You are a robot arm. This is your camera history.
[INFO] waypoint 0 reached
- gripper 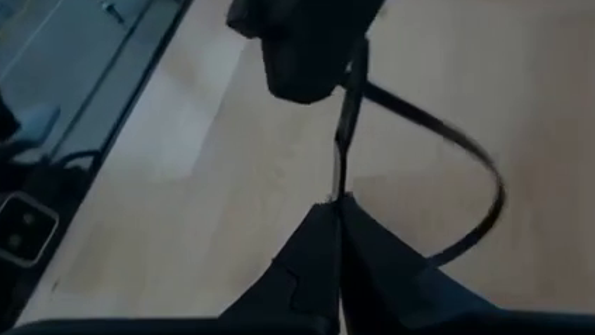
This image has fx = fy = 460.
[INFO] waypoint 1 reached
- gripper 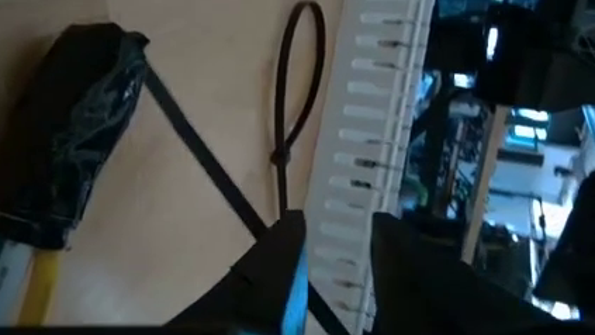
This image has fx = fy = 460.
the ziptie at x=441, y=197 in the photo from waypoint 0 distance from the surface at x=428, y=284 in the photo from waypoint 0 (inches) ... 6
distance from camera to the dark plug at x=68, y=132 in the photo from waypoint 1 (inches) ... 3
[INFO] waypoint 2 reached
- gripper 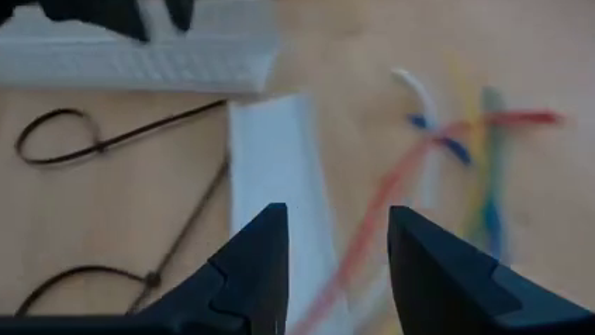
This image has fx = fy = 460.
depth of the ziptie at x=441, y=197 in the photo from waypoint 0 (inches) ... 8
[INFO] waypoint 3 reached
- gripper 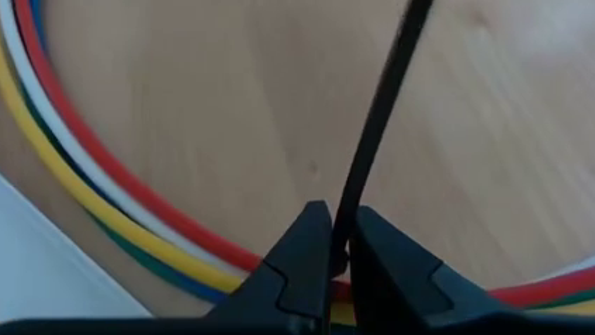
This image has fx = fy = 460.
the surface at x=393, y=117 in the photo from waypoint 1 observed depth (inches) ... 11
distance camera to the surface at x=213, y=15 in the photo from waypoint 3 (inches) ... 6
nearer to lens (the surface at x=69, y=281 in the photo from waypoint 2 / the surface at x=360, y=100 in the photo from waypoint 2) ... surface at x=69, y=281 in the photo from waypoint 2
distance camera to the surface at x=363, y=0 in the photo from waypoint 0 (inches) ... 4
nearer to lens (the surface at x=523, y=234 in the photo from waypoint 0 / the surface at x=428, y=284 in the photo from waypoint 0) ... surface at x=428, y=284 in the photo from waypoint 0
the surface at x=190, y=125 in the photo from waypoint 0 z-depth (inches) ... 14
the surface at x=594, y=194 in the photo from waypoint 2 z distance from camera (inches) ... 9
